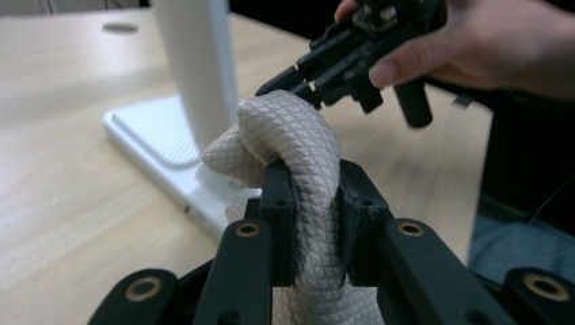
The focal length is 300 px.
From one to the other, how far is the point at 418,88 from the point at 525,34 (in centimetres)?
7.3

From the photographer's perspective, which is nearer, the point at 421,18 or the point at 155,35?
the point at 421,18

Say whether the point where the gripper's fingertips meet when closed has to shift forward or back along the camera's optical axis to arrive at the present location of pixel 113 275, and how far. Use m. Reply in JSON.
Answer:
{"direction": "forward", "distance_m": 0.039}

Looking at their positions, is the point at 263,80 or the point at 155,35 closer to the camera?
the point at 263,80

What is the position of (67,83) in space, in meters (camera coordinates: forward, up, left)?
(0.293, 0.080, 0.221)

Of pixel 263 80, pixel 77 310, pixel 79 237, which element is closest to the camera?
pixel 77 310

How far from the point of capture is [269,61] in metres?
0.440

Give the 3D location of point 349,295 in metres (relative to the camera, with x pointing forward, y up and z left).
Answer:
(0.087, -0.040, -0.018)

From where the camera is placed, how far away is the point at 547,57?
189mm

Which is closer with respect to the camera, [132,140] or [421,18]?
[421,18]

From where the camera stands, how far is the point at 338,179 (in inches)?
3.75

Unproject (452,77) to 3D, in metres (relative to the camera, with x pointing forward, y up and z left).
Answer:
(0.218, 0.063, -0.123)

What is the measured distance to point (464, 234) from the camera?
22.0 cm

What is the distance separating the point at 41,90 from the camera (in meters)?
0.277

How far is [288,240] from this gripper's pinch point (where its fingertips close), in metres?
0.041

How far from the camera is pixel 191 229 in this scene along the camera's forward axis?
18.4cm

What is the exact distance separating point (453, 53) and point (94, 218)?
0.244 metres

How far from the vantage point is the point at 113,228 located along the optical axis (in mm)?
175

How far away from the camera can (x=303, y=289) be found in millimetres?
83

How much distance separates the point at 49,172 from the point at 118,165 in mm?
42

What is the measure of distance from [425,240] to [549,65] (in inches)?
8.19

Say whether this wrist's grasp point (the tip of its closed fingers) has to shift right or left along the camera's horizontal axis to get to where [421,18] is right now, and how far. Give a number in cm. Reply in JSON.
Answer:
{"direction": "right", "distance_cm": 7.4}

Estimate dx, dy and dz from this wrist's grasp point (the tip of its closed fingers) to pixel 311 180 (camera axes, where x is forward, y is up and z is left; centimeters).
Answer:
(-2.3, 0.2, 0.2)

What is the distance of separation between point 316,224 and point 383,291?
25mm

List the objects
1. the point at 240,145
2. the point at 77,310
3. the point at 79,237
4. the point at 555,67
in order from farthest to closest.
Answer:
the point at 555,67, the point at 79,237, the point at 77,310, the point at 240,145

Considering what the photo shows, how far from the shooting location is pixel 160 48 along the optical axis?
410mm

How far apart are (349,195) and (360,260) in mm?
18
